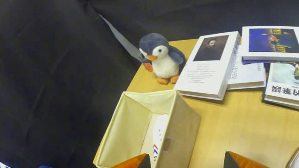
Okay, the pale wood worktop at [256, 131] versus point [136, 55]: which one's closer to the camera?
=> The pale wood worktop at [256, 131]
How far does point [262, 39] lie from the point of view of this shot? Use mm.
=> 342 mm
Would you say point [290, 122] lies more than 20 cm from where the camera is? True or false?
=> True
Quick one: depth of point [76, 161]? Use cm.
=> 87.3 cm
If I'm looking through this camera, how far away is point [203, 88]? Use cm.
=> 38.9 cm
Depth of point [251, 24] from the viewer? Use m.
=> 0.476 m
